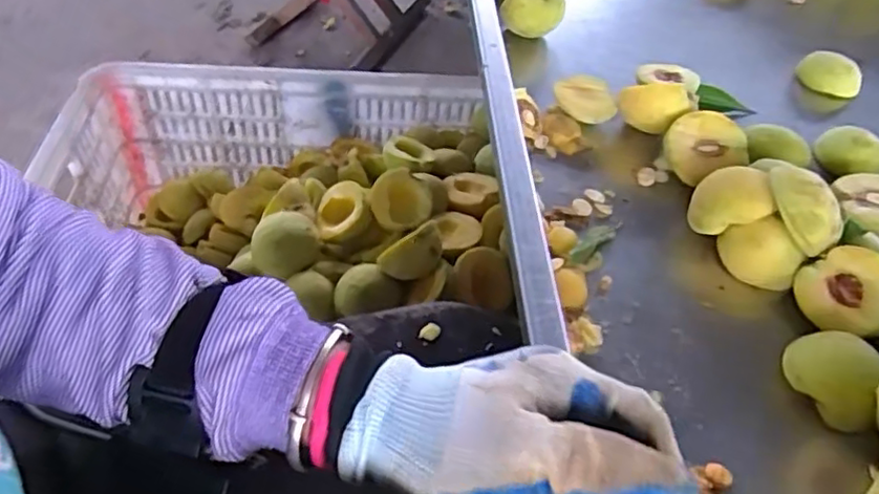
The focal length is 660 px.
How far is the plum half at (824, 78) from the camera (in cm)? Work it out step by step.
Edges: (796, 65), (862, 83)
Actual span ≈ 6.3 cm
Span in the image = sqrt((862 - 796)^2 + (83 - 65)^2) = 68 px
Distance = focal length * actual span / span in the image = 660 * 6.3 / 68 = 61.1 cm
